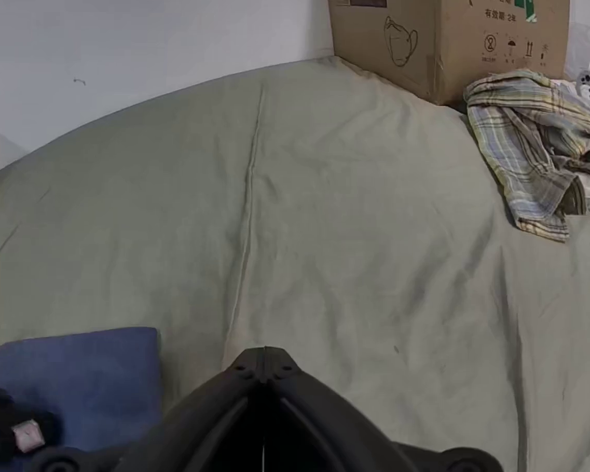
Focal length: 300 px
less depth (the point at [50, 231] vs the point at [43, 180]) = the point at [50, 231]
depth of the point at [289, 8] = 0.821 m
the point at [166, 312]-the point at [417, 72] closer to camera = the point at [166, 312]
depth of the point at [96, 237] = 0.347 m
